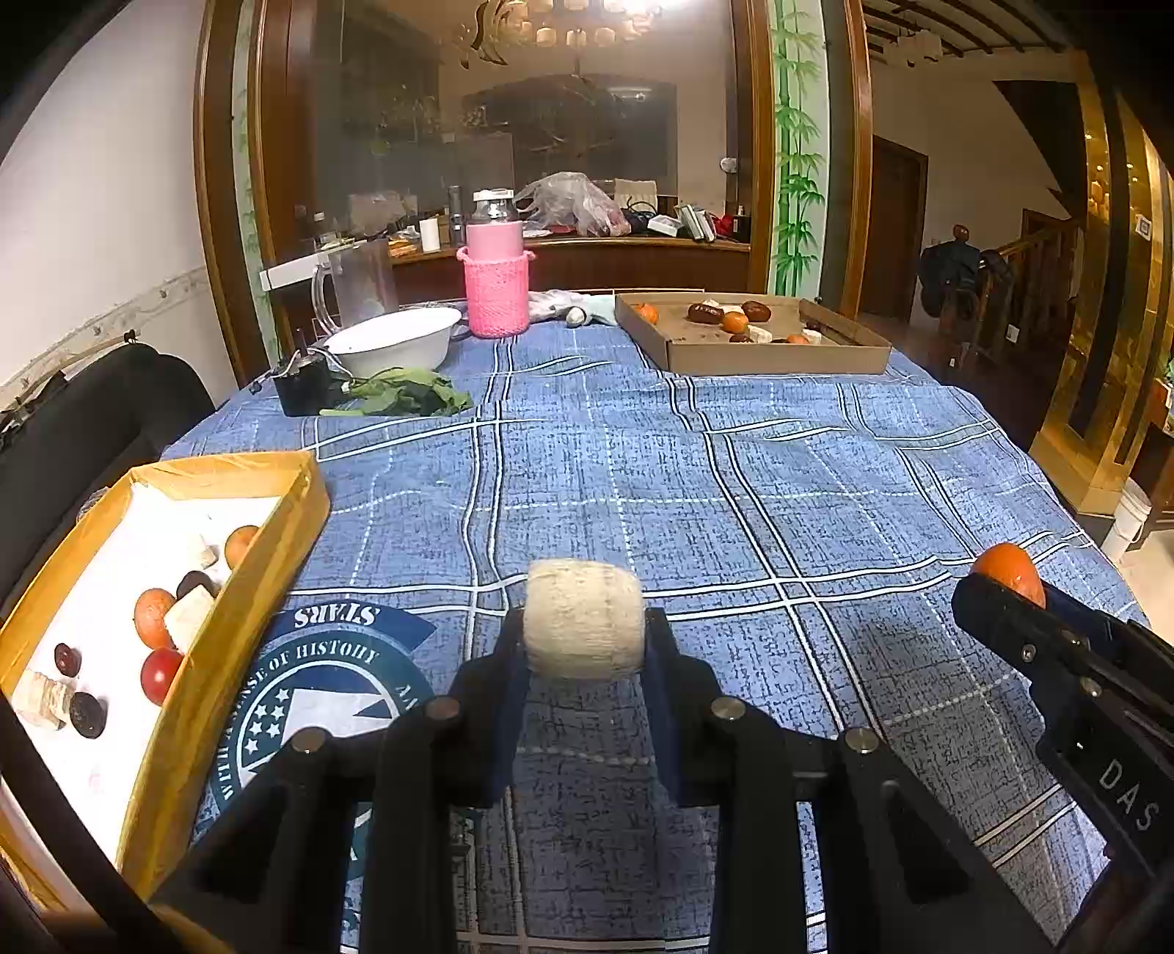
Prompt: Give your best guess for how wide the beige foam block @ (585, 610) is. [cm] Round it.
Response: approximately 3 cm

